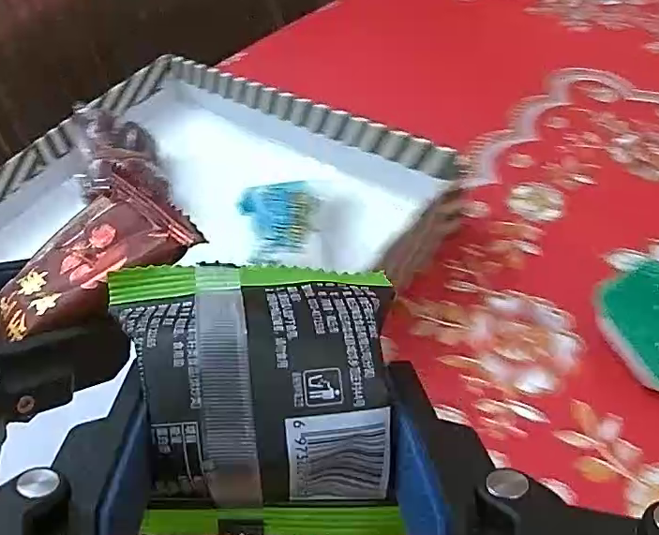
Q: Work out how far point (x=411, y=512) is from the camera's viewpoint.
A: 9.0cm
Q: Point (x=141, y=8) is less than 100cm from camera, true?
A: yes
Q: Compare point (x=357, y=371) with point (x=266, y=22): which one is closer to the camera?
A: point (x=357, y=371)
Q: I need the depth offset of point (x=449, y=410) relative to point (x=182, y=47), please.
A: -40.5cm
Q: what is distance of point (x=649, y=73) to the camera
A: 32.9cm
